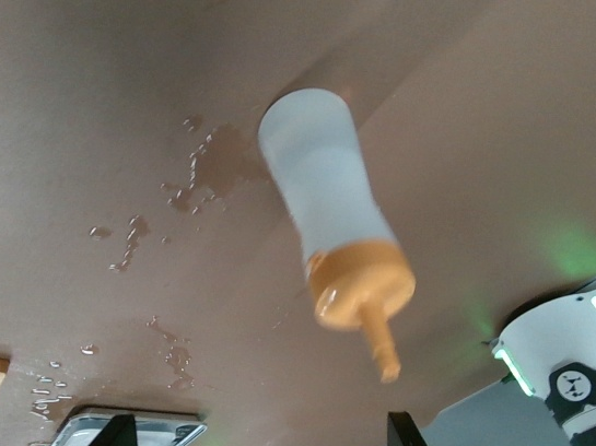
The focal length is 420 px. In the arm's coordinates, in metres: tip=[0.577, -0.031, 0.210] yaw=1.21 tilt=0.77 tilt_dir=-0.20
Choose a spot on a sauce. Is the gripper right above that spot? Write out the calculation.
Sauce: pixel (327, 230)
Where the gripper would land: (227, 121)
Offset right in the picture ≈ 0.044 m
Offset up in the picture ≈ 0.007 m (measured in the arm's xy plane; from this camera angle, the point appears below the landing spot)
Picture right, in the arm's axes = (cos(yaw), sin(yaw)) = (cos(1.21), sin(1.21)) = (0.353, 0.936)
Picture up, in the arm's axes = (-sin(yaw), cos(yaw)) = (-0.936, 0.353)
Move = offset right * picture right + offset up * picture up = 0.044 * (0.353, 0.936) + 0.007 * (-0.936, 0.353) = (0.009, 0.044) m
New position = tip + move = (0.577, -0.031) + (0.009, 0.044) = (0.586, 0.013) m
Distance to move = sqrt(0.009^2 + 0.044^2) = 0.045 m
Lined up (within 0.02 m)? 0.045 >= 0.02, so no
